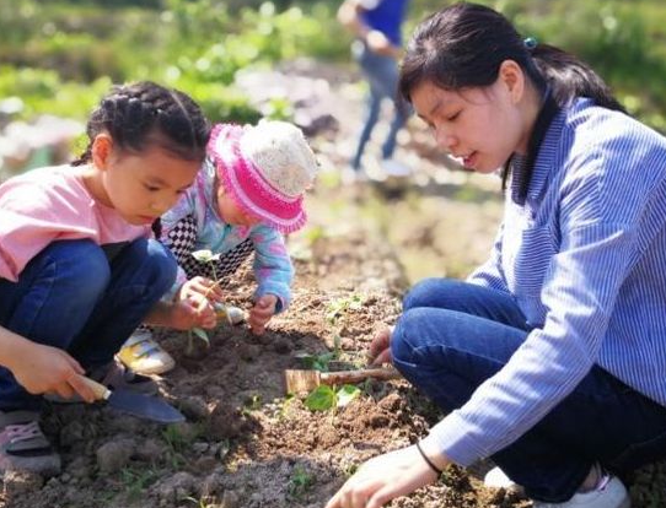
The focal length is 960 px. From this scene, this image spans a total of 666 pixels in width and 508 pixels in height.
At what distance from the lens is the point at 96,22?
827cm

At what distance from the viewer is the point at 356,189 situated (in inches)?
223

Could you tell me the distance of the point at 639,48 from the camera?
793 cm

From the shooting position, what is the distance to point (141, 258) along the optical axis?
2.46 m

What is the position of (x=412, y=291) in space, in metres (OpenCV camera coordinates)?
(0.22, 0.10, 2.61)

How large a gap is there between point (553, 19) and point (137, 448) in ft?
23.5

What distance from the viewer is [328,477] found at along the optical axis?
7.50ft

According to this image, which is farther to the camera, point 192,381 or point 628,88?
point 628,88

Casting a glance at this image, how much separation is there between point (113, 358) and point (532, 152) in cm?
126

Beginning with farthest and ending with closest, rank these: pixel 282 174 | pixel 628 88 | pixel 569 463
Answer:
1. pixel 628 88
2. pixel 282 174
3. pixel 569 463

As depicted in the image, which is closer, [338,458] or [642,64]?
[338,458]

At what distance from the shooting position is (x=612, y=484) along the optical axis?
2.21 meters

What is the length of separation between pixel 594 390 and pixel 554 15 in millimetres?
7559

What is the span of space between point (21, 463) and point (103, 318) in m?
0.41

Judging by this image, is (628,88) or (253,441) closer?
(253,441)

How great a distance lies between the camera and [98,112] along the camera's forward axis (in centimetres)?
232

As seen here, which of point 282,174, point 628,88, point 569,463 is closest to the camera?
point 569,463

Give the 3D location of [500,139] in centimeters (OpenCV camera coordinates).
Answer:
(37, -26, 212)

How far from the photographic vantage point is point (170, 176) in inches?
88.5

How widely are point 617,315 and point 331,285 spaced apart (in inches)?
70.1

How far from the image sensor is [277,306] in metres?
2.90

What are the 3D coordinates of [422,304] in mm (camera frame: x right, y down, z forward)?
(236, 135, 2533)

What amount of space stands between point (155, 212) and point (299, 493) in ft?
2.47
